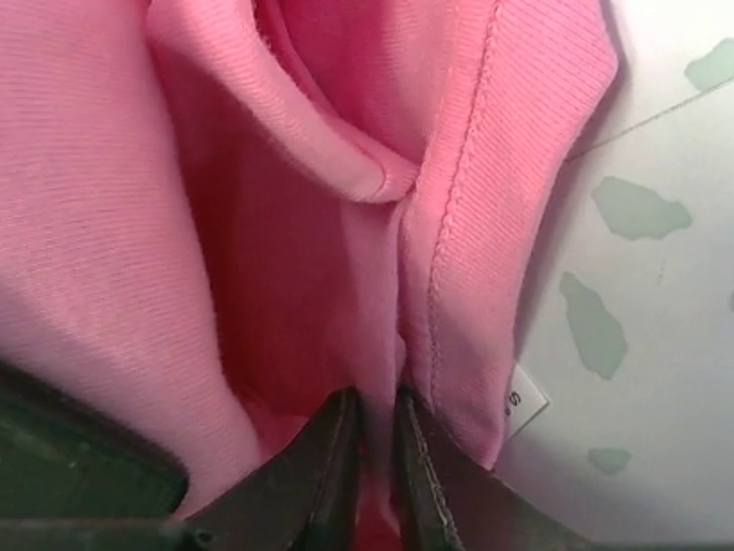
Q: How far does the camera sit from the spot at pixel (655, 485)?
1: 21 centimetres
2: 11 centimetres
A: 2
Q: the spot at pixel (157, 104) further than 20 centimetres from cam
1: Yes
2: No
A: 2
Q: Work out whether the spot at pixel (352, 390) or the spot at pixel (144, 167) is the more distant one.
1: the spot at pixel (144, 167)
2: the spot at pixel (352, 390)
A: 2
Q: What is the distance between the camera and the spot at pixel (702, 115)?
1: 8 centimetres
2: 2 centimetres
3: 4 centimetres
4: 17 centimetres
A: 1
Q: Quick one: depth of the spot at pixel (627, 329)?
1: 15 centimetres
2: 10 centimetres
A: 2
